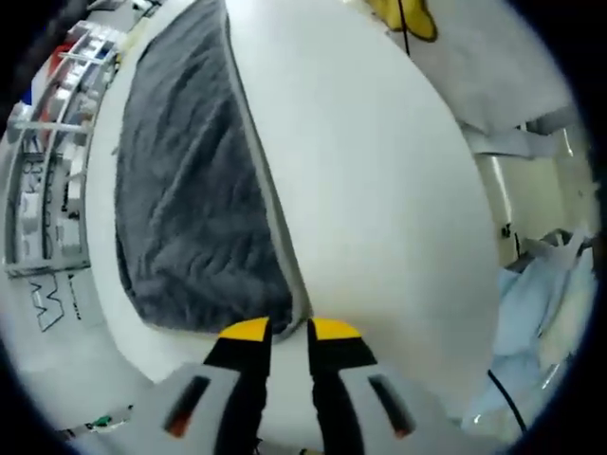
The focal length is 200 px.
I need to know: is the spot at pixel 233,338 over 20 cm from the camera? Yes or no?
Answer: no
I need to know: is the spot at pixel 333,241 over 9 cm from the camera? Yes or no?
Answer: yes
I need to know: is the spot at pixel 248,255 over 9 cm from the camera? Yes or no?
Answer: yes
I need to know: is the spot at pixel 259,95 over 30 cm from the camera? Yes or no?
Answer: no
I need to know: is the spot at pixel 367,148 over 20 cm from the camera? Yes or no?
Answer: no
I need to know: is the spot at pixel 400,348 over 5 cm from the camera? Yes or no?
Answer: yes
